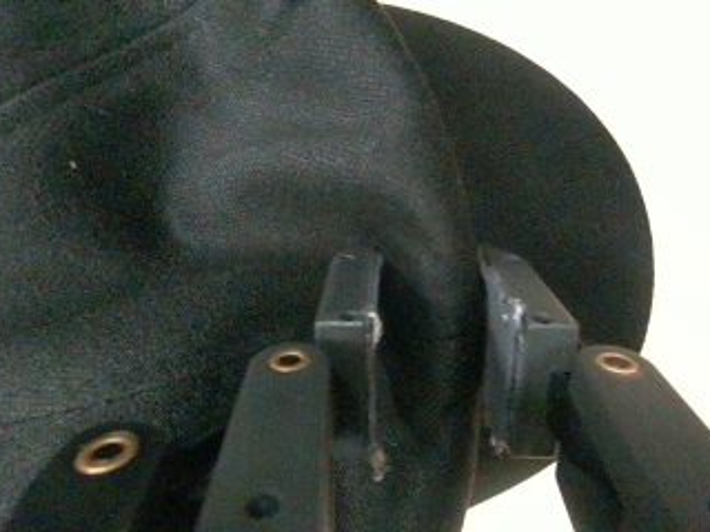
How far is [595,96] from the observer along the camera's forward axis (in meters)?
0.285

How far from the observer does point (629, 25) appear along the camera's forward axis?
0.287 metres

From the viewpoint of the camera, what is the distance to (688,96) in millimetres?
277

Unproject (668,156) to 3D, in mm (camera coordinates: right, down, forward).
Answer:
(185, -65, 275)

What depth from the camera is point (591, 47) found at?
28.9 centimetres

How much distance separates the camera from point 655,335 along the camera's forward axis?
267 mm

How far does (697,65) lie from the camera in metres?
0.278

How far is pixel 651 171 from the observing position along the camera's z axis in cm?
27.5

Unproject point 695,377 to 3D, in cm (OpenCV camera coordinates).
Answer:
(19.3, 6.4, 26.3)

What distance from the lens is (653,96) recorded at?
280 mm

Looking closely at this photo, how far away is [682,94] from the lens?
0.278 meters
